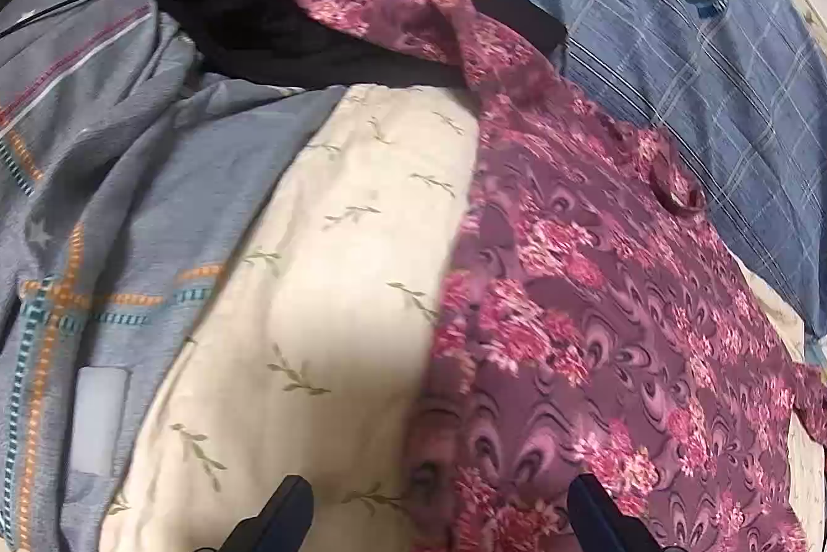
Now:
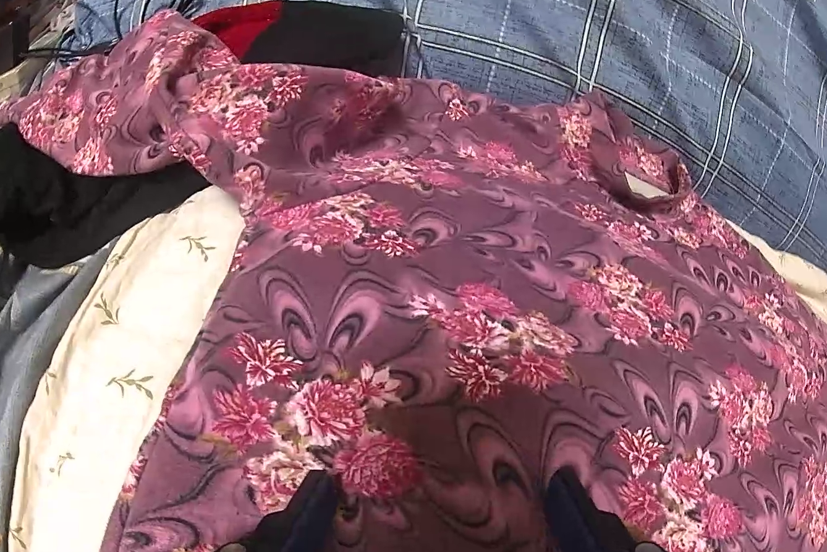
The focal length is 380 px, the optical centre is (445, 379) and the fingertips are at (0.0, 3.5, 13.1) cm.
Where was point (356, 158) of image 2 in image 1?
[526, 113]
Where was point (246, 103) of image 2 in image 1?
[497, 50]
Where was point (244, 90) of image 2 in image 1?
[500, 42]
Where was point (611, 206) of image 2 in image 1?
[656, 202]
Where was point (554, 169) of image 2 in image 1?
[625, 168]
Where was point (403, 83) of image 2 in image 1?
[553, 75]
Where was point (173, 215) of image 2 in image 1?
[405, 92]
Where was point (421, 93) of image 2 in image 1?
[559, 87]
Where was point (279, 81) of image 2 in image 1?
[520, 48]
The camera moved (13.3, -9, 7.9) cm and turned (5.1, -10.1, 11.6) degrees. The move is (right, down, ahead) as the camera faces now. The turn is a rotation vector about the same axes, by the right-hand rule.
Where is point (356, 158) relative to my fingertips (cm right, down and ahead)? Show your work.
Match in image 1: (526, 113)
Lens distortion: too large to triangulate
Estimated depth ≈ 20.6 cm
Right of the camera ≈ -5.6 cm
Down from the camera ≈ -14.0 cm
Offset = (right, down, depth) − fingertips = (-5.6, -14.0, 20.6) − (0.0, 3.5, 13.1) = (-5.6, -17.5, 7.5) cm
Between the fingers? no
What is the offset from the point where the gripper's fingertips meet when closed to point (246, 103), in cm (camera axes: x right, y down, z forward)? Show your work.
Match in image 1: (497, 50)
Lens distortion: too large to triangulate
Estimated depth ≈ 14.8 cm
Right of the camera ≈ -11.1 cm
Down from the camera ≈ -15.4 cm
Offset = (right, down, depth) − fingertips = (-11.1, -15.4, 14.8) − (0.0, 3.5, 13.1) = (-11.1, -18.9, 1.7) cm
Between the fingers? no
